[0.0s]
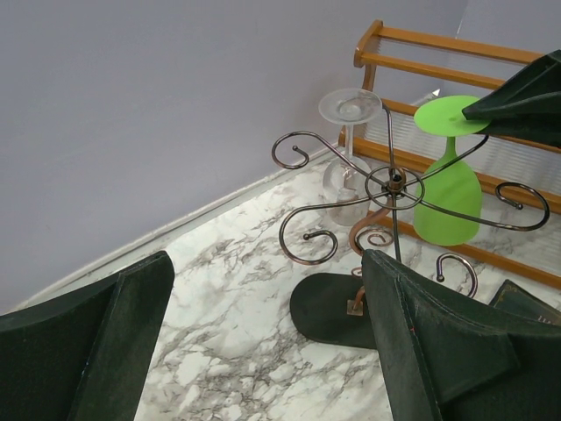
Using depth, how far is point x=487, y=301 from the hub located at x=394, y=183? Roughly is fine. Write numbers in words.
Thirty-nine centimetres.
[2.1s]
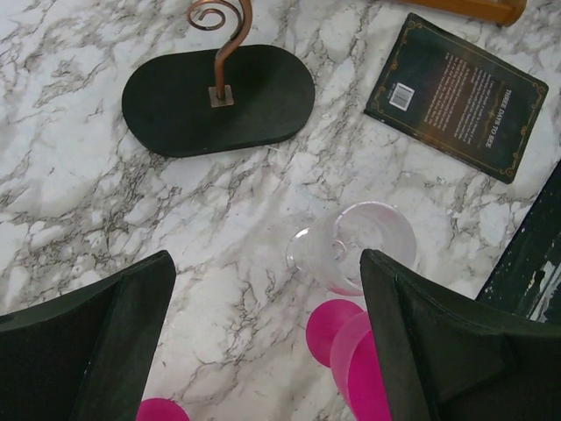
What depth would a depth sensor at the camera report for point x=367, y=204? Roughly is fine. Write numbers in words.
Twenty-two centimetres.
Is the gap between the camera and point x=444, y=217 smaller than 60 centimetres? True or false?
True.
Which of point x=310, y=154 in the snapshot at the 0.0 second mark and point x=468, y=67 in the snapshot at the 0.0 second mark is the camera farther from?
Point x=310, y=154 in the snapshot at the 0.0 second mark.
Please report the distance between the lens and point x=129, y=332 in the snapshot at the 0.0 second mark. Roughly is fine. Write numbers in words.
Eleven centimetres.
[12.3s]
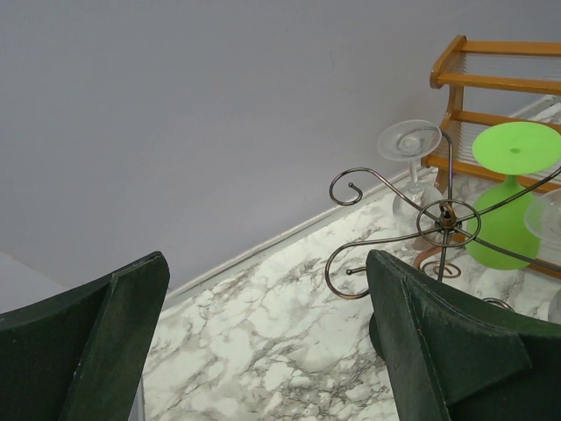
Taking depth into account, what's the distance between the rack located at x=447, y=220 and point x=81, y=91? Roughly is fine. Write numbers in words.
Fifty centimetres.
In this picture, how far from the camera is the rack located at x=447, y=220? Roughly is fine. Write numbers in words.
Thirty-two centimetres.
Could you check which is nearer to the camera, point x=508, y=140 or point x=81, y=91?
Point x=508, y=140.
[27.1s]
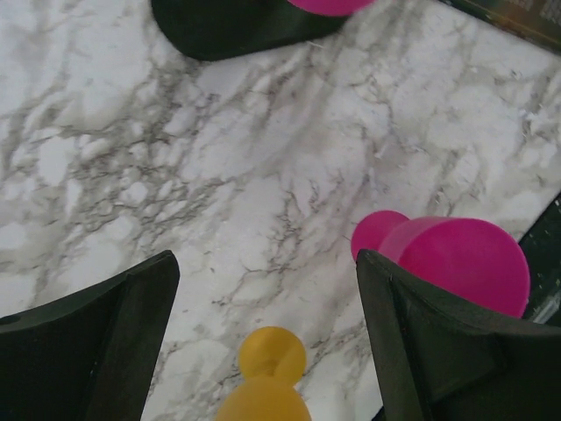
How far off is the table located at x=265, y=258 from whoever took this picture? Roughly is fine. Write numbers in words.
Thirty-seven centimetres.
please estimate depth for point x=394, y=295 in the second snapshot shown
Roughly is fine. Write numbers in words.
Eleven centimetres.
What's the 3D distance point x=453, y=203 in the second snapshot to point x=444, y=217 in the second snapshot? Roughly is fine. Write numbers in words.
Two centimetres.
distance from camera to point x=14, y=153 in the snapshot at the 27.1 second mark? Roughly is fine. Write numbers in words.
Thirty-seven centimetres.
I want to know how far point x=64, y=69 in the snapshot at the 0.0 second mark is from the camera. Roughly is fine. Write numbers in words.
Forty-four centimetres.
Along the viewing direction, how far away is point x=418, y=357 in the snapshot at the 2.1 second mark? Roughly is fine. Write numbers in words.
Nine centimetres.
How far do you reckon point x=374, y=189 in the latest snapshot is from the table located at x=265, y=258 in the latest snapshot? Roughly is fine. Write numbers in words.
Fourteen centimetres.
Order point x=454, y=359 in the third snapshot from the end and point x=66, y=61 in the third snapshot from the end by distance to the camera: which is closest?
Point x=454, y=359 in the third snapshot from the end.
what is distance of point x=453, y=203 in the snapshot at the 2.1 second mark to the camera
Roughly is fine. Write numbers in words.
Forty-two centimetres.
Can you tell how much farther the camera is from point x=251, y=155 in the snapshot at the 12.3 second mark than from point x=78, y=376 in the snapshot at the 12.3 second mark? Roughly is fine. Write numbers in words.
Fifty-six centimetres.
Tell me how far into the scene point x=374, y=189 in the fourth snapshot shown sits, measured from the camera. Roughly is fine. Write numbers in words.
Thirty-seven centimetres.
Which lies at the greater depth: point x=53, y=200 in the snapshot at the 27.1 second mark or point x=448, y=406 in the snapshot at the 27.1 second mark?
Point x=53, y=200 in the snapshot at the 27.1 second mark.
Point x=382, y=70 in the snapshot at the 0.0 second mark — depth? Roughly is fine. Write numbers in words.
Seventy-one centimetres.
